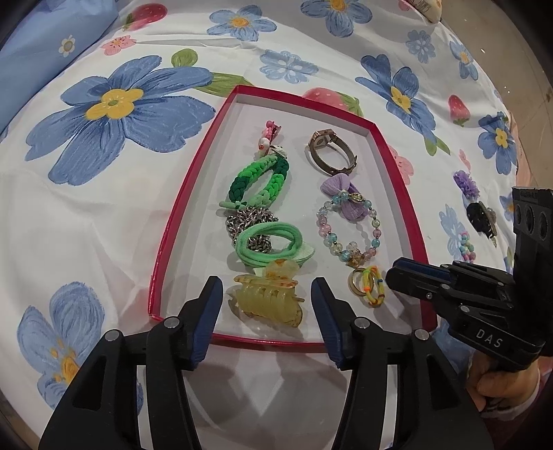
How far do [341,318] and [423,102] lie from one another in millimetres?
682

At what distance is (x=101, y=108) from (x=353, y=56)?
533mm

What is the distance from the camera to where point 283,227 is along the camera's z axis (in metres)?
0.139

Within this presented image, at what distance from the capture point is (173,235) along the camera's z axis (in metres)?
0.127

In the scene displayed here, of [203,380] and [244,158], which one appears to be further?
[244,158]

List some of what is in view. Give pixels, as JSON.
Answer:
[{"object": "green hair tie", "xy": [269, 242]}, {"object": "yellow beaded ring", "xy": [373, 287]}, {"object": "pastel bead string", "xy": [467, 245]}, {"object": "green braided band", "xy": [259, 179]}, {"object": "black clip", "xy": [480, 216]}, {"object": "purple flower clip", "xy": [467, 181]}]

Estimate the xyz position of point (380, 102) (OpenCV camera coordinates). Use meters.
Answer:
(0.243, -0.267, 0.350)

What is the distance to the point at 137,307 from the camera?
0.337ft

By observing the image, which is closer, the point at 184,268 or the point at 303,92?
the point at 184,268

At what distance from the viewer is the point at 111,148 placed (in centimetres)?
16.3

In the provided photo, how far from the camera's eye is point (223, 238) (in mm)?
155

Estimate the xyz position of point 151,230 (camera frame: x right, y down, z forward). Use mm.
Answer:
(-86, 2, 143)

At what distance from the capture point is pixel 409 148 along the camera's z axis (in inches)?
11.98

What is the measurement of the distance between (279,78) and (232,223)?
309mm

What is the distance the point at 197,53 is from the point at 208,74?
9.0 cm

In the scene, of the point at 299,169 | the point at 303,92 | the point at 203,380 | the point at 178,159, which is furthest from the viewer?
the point at 303,92

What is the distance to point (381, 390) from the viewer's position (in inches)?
1.64

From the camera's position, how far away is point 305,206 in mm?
188
